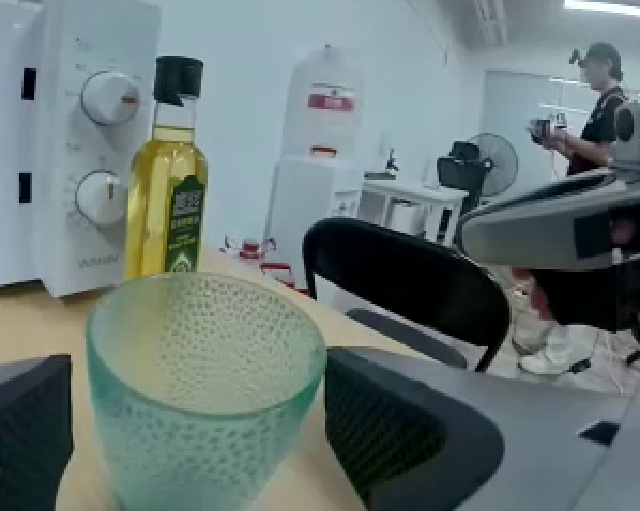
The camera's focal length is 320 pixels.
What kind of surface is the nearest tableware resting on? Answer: A light wooden tabletop.
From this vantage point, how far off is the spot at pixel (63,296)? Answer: Looks like 0.207 metres.
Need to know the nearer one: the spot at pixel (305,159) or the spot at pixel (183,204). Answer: It's the spot at pixel (183,204).
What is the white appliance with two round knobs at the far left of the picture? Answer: It is a microwave oven.
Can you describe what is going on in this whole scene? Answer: A translucent teal cup sits between dark gripper jaws at a light wooden table, with a bottle of yellow oil and a white microwave behind it. Farther back are a black folding chair, a water dispenser, a white table and a fan. A person in dark clothing stands at the right holding a device.
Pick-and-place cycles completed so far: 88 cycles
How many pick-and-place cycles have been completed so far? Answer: So far, 88 cycles have been completed.
